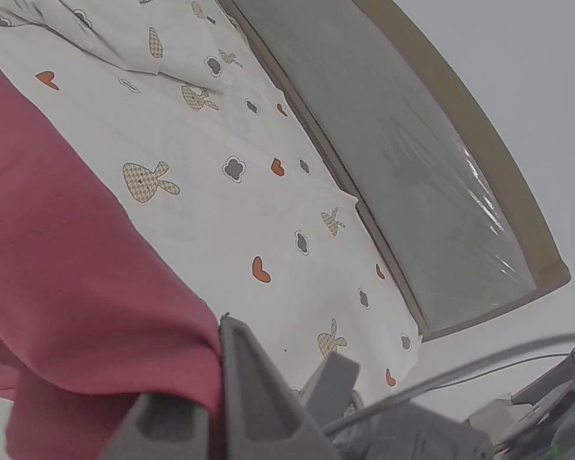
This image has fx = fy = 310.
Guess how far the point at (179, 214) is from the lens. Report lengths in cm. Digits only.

40.7

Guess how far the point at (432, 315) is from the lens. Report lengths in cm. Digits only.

84.2

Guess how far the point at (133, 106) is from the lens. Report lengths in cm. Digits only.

40.5

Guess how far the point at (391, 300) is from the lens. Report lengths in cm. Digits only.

80.3

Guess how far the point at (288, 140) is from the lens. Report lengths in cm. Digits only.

76.2

